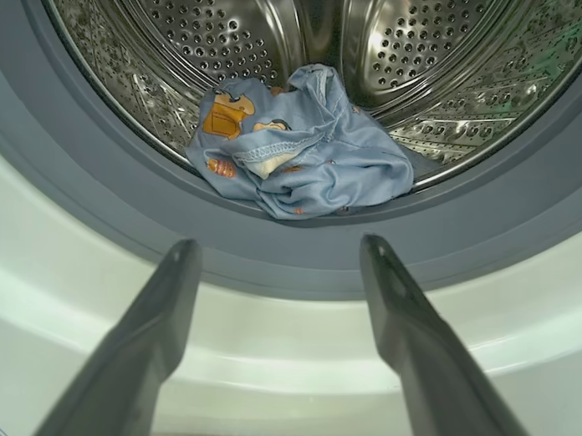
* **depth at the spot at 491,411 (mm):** 63
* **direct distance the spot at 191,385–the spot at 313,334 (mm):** 90
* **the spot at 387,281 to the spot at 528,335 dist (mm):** 232
